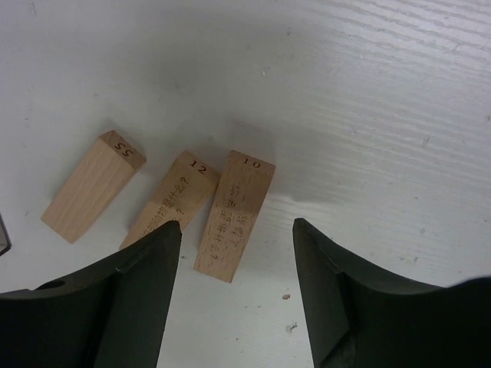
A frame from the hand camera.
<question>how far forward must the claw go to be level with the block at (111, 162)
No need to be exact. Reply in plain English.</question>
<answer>About 0.03 meters.</answer>
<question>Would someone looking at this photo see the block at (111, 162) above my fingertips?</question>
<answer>Yes.</answer>
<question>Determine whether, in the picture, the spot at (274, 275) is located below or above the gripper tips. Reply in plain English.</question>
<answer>In the picture, the spot at (274, 275) is below the gripper tips.</answer>
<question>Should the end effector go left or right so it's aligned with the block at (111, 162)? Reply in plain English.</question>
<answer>Left, I think.</answer>
